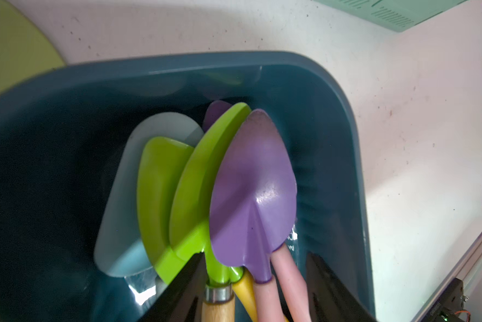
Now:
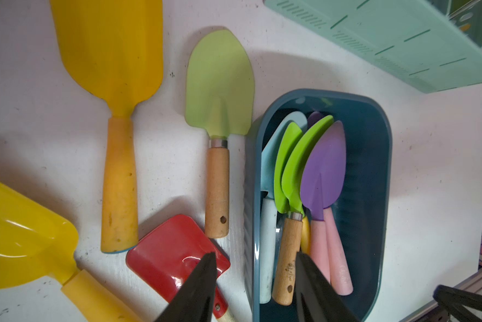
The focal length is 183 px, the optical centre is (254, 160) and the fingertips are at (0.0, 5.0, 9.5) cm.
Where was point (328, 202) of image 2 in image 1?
[280, 238]
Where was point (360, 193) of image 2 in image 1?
[328, 212]
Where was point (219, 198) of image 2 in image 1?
out of view
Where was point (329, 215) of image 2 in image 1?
[284, 257]
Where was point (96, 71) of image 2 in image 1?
out of view
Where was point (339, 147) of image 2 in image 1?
[276, 149]
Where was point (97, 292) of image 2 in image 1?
out of view
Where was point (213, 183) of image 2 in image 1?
out of view
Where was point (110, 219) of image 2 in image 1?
out of view
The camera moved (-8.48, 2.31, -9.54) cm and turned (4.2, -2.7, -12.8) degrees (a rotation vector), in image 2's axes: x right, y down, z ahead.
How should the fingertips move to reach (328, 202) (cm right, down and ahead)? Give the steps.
In image 1: (280, 238)
Lens distortion: small
Corrected for the turn = (280, 238) rotated by (-4.2, 2.7, 12.8) degrees = (270, 260)
Disparity in x = 270 − 328 = -58 px
Pixels from centre = 270 − 254 = 16 px
Depth = (focal length × move right − pixels from centre × move ahead) ÷ disparity = (183 × (-8.48) − 16 × (-9.54)) ÷ (-58) = (-1551.84 − (-152.64)) ÷ (-58) = -1399.2 ÷ (-58) = 24.1 cm
Right of the camera ≈ 9.8 cm
Down from the camera ≈ 5.1 cm
From the fingertips = (right, down, depth) − fingertips = (9.8, 5.1, 24.1) − (0.0, 5.0, 9.5) = (9.8, 0.1, 14.6) cm
Would the fingertips close on that exact spot? no
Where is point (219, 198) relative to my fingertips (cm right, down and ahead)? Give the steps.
In image 1: out of view, so can't triangulate
Depth ≈ 17.3 cm
Right of the camera ≈ -3.3 cm
Down from the camera ≈ 3.3 cm
From the fingertips = (right, down, depth) − fingertips = (-3.3, 3.3, 17.3) − (0.0, 5.0, 9.5) = (-3.3, -1.7, 7.8) cm
Would the fingertips close on that exact spot? no
